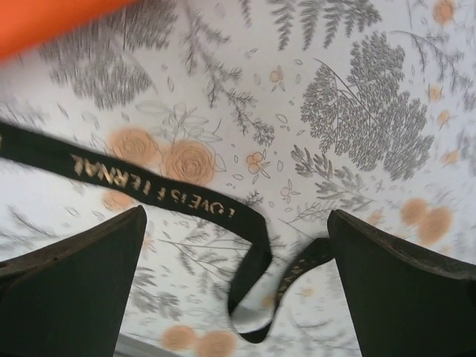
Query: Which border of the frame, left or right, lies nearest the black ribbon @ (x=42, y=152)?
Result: left
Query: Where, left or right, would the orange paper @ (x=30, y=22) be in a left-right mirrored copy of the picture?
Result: right
